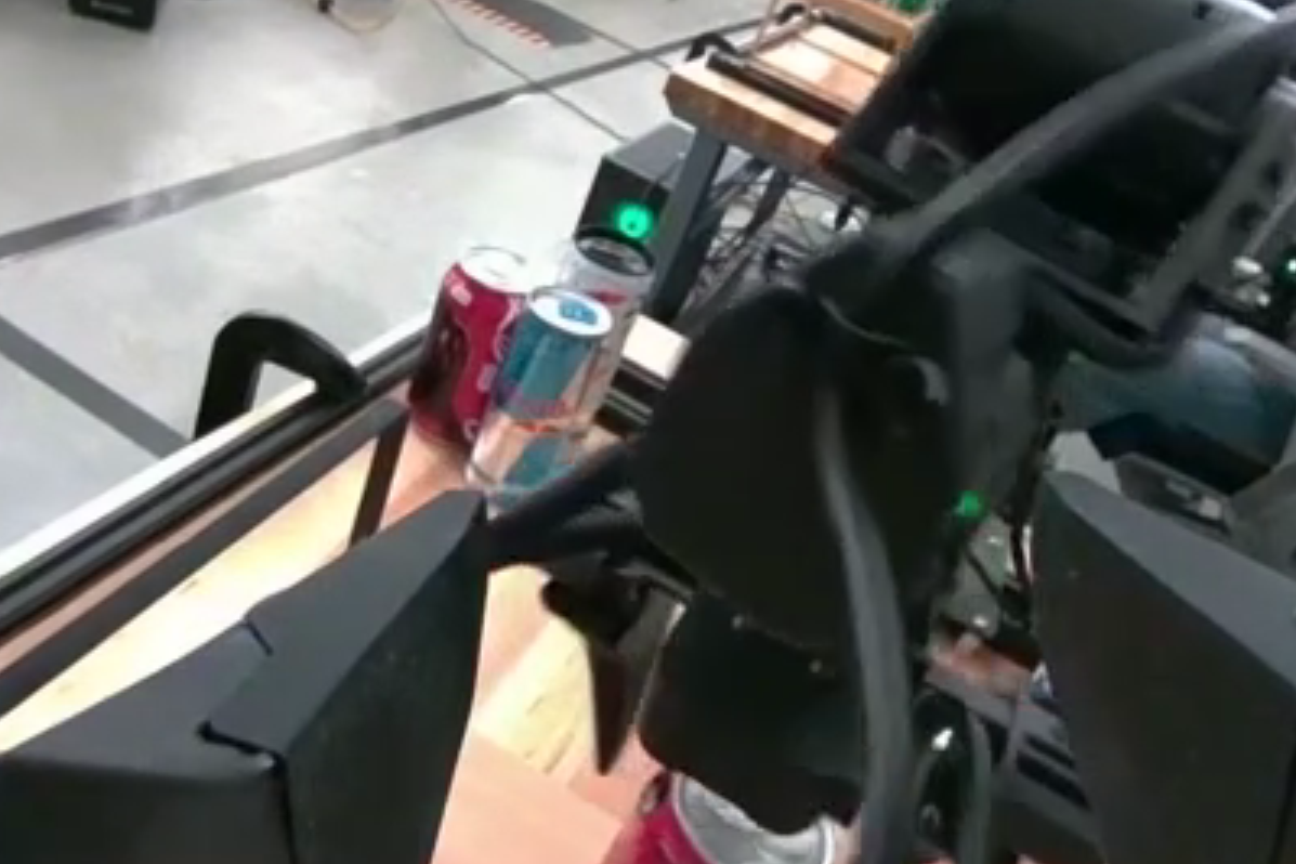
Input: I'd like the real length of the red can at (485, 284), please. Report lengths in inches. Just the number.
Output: 5.2
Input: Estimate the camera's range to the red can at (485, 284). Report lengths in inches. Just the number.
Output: 24.9
